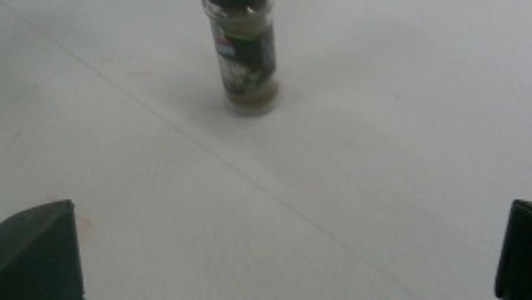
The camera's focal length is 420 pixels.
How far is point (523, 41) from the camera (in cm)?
30.7
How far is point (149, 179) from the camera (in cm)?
26.9
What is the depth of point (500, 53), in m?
0.303
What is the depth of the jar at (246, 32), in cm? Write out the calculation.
Actual size ≈ 3.5 cm
Edge pixels: (214, 38), (273, 27)
Apparent size = √((273 − 214)² + (38 − 27)²) = 60 px
Distance from the camera = focal length × actual size / apparent size = 420 × 3.5 / 60 = 24.5 cm
